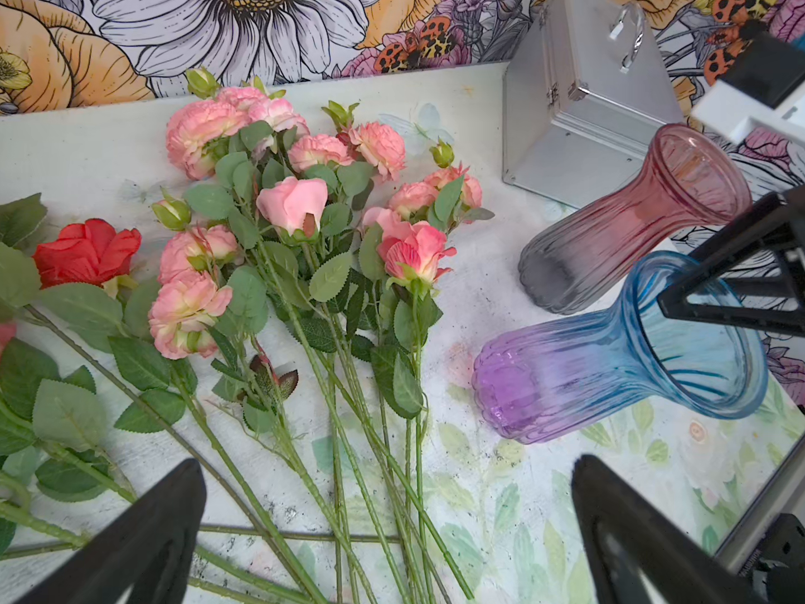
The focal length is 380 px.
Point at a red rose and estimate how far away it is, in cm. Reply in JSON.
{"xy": [91, 252], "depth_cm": 31.5}
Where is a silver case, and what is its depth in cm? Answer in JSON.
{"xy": [585, 112], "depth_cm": 45.2}
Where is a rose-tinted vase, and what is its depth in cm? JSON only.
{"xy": [659, 210], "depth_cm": 32.7}
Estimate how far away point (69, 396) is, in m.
0.293
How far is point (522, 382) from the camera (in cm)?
33.8
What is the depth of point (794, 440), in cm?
50.7
